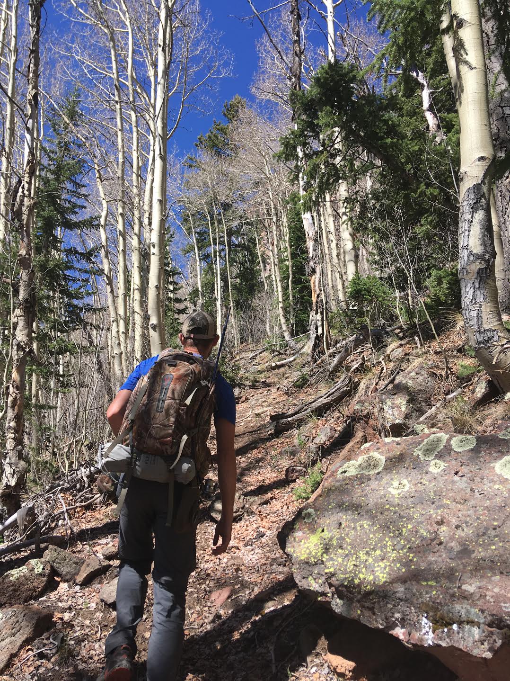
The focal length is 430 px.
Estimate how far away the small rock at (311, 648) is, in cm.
239.4
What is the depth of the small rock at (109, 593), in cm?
308.8
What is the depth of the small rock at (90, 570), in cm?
345.5
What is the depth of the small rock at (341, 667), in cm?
218.2
